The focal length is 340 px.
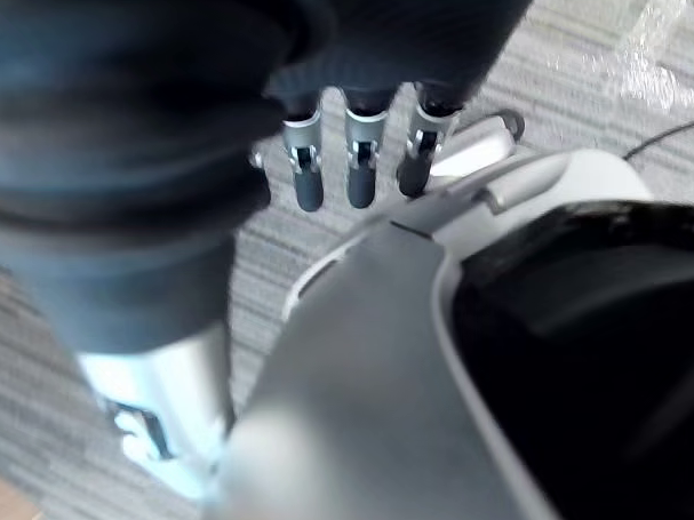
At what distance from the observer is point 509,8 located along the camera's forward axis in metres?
0.07

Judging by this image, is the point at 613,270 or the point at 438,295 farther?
the point at 613,270

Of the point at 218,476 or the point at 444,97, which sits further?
the point at 444,97

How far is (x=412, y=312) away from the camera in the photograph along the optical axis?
0.214 ft

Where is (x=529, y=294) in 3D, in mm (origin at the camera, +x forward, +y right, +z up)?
(112, 58, -11)

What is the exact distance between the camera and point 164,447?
9.1 cm

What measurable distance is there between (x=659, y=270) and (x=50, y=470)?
1101 millimetres

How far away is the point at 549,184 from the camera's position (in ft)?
0.51

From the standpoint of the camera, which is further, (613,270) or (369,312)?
(613,270)

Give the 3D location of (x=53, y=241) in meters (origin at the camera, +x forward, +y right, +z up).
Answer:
(0.040, -0.035, 0.002)

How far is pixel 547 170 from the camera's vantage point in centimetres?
15.6

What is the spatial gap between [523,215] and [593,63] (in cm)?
48.6

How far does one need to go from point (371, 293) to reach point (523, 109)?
1.753ft

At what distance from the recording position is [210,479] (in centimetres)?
10.1

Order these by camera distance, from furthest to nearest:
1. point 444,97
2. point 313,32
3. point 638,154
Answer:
point 638,154, point 444,97, point 313,32

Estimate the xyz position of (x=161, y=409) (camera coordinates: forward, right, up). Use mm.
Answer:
(79, -44, -36)

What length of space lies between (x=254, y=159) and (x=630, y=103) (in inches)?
23.78

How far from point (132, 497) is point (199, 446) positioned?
91.1 cm

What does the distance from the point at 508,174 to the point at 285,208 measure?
45.8cm

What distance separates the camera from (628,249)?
0.12m

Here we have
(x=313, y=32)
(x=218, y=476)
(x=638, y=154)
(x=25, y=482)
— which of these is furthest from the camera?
(x=25, y=482)

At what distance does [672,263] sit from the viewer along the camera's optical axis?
10.1cm

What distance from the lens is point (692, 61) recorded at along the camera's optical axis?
18.33 inches
